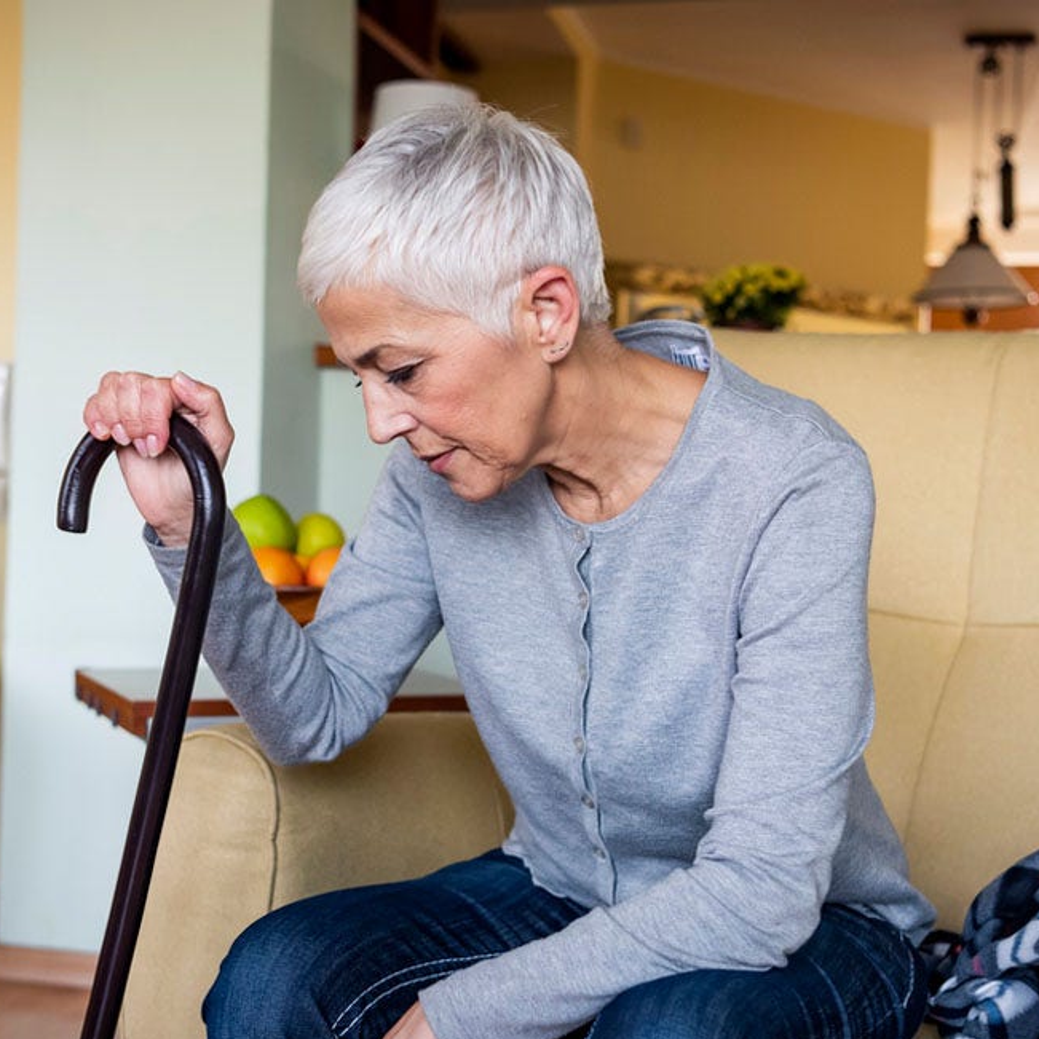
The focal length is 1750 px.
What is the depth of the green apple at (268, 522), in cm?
204.9
